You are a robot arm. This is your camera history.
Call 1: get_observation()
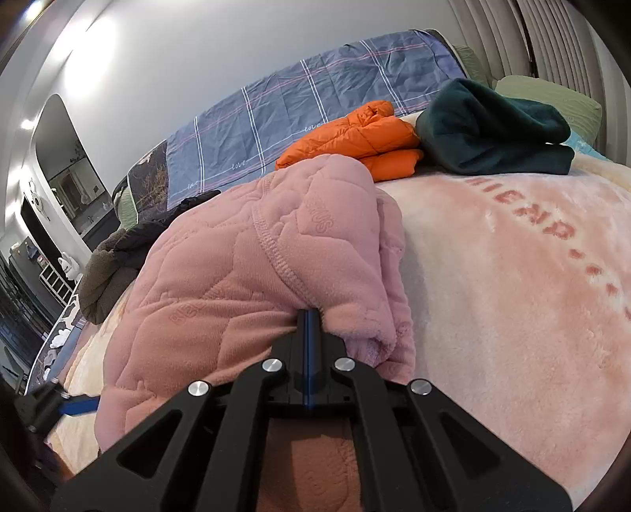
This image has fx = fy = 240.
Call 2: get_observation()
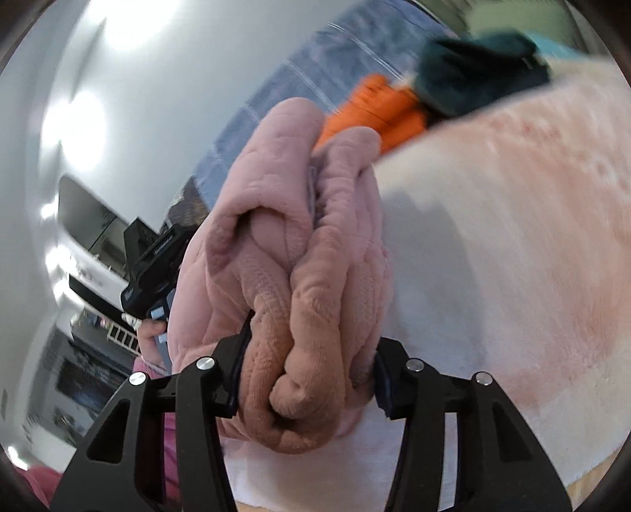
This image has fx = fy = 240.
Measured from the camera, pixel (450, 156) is 0.235 m away.
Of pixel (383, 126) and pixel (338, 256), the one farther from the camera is pixel (383, 126).
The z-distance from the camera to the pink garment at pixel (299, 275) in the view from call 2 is 0.080 m.
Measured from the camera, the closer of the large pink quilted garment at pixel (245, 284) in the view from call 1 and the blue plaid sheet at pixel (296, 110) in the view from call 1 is the large pink quilted garment.
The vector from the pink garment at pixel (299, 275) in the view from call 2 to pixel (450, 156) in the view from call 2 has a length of 0.260 m.
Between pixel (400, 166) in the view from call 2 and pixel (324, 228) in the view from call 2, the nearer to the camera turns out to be pixel (324, 228) in the view from call 2.
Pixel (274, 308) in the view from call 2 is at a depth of 0.080 m.
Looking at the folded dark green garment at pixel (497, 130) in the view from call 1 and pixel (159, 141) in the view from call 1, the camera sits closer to the folded dark green garment at pixel (497, 130) in the view from call 1.
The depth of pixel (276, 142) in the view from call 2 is 0.094 m.
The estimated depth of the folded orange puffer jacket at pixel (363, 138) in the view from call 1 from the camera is 0.300 m.
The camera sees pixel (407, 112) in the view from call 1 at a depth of 0.777 m.
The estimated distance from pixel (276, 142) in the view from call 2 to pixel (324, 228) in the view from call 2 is 0.044 m.
